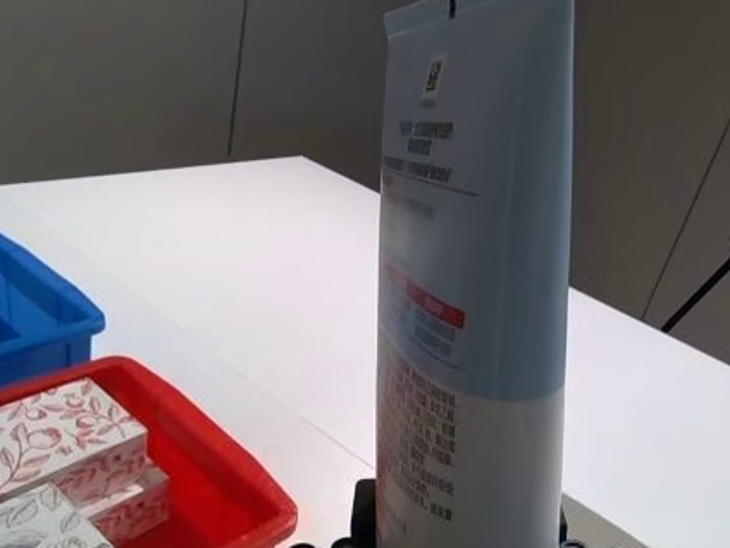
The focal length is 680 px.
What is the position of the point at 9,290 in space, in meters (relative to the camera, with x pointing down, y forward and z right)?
(0.014, 0.571, -0.288)

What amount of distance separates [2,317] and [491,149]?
583 millimetres

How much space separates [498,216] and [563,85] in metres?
0.022

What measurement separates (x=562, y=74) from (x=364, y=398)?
1.811 ft

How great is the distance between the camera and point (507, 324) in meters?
0.109

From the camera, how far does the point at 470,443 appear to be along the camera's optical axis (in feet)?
0.374

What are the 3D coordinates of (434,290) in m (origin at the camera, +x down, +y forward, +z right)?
(0.003, 0.119, 0.012)

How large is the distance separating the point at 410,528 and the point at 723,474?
2.059 feet

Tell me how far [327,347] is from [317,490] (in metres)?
0.202

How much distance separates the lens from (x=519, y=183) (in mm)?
105

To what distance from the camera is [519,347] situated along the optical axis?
0.361 ft

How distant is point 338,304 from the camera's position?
77.1 cm

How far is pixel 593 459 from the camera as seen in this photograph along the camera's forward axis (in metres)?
0.617

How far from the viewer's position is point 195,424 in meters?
0.407

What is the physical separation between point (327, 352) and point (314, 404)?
8.2cm

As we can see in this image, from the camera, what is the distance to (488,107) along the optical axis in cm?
10.7

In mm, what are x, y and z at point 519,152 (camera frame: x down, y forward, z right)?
(-19, 104, 24)

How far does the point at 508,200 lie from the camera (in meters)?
0.106
